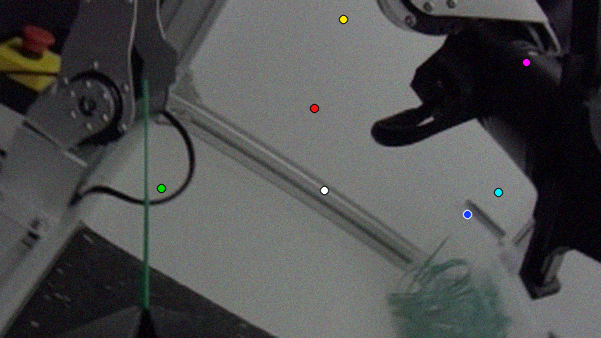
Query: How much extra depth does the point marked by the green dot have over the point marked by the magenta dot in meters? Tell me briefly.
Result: It's 0.313 m deeper.
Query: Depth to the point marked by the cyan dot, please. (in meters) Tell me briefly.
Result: The camera is 0.814 m from the point marked by the cyan dot.
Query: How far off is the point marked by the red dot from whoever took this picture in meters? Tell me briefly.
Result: Depth: 0.736 m.
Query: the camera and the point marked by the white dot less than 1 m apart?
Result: yes
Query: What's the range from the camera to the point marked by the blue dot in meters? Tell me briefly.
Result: It's about 0.665 m away.
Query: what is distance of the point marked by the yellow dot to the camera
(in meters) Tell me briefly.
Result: I'd estimate 0.684 m.
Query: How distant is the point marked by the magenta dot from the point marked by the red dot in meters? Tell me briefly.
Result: The distance is about 0.545 m.
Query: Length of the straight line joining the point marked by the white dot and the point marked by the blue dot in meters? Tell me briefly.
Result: That's roughly 0.236 m.
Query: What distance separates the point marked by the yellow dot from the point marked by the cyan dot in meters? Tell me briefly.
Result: About 0.420 m.
